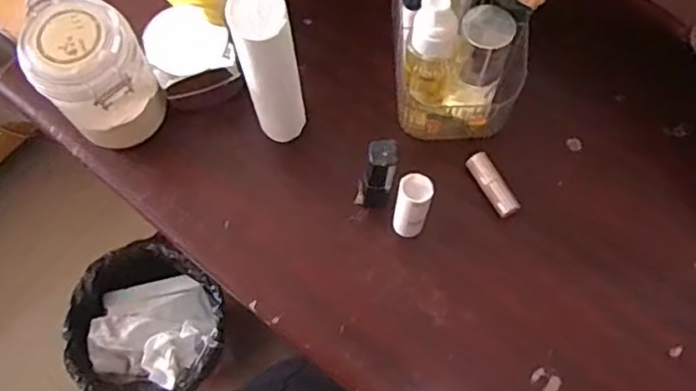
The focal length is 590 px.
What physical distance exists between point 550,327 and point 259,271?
0.722 ft

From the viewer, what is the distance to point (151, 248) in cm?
93.5

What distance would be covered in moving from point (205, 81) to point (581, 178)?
30.8 cm

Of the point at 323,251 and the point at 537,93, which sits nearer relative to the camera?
the point at 323,251

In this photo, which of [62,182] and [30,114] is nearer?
[30,114]

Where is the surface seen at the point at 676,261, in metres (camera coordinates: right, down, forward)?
(0.249, 0.051, 0.446)

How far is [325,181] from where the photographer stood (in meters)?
0.470

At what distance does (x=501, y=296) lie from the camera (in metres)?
0.437

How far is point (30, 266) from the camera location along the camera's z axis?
121.5cm

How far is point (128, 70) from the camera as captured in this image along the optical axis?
41.8 cm

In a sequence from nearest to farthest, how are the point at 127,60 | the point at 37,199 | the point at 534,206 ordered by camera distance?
the point at 127,60
the point at 534,206
the point at 37,199

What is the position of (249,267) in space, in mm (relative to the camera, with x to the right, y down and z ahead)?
(-75, 56, 449)

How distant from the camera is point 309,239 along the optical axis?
0.455 m

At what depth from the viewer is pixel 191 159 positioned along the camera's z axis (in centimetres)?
48.5

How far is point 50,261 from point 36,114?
832mm

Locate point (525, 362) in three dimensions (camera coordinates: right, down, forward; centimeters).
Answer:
(12.7, 12.0, 41.7)

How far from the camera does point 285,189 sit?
471 mm

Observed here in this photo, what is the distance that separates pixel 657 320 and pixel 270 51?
33.5 cm

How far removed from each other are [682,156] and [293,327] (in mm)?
340

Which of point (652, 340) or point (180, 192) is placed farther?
point (180, 192)

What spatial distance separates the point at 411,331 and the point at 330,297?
0.065 m

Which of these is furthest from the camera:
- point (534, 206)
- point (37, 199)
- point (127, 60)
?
point (37, 199)

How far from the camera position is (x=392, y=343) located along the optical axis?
0.423 metres
